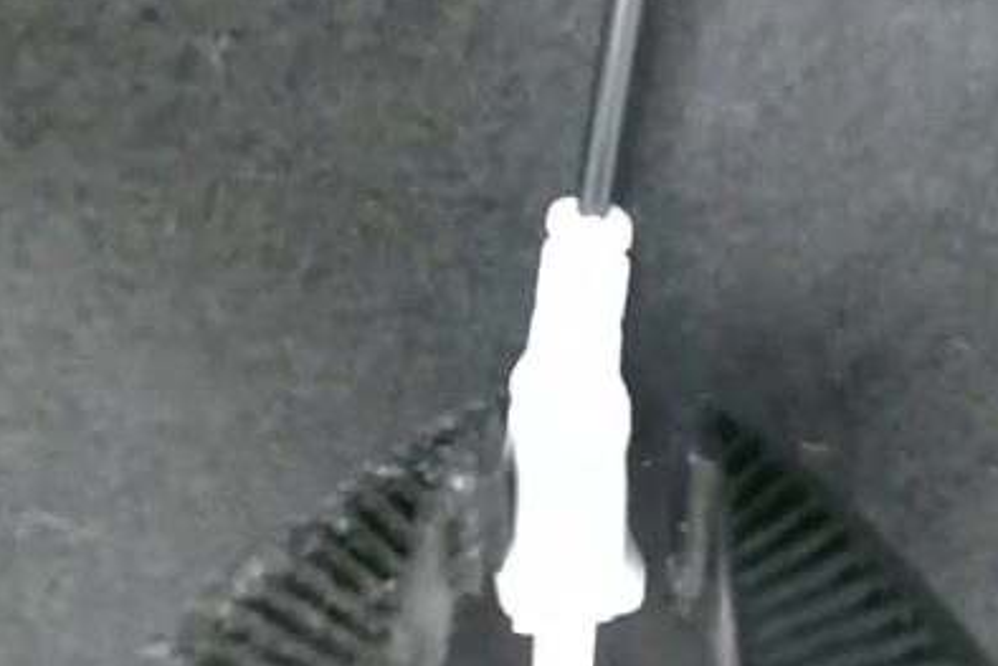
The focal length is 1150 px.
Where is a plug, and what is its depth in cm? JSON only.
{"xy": [571, 365], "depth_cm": 11.5}
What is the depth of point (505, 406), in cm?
12.3
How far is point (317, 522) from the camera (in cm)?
10.8
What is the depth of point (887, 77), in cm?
11.0
